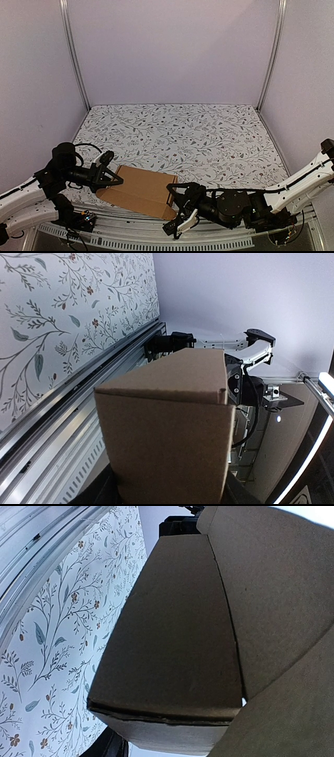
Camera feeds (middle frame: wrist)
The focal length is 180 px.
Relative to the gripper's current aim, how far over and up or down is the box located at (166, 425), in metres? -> right by 0.000 m, then up by 0.046 m
